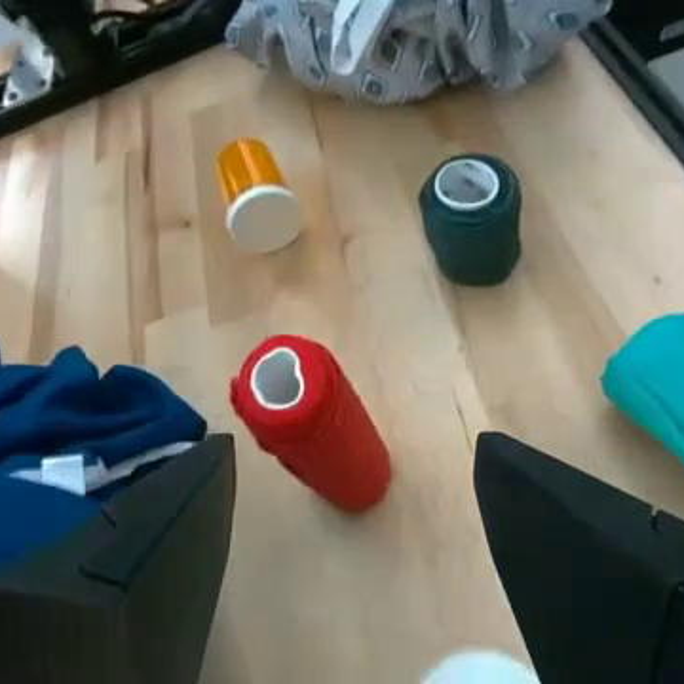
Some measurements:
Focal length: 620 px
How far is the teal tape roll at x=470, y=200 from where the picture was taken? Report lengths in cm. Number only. 29.0
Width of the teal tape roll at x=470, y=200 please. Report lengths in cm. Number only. 4.4
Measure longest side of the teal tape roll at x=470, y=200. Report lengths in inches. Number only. 2.5
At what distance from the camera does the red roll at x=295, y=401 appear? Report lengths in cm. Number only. 20.2
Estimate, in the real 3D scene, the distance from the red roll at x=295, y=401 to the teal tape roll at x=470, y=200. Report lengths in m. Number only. 0.148
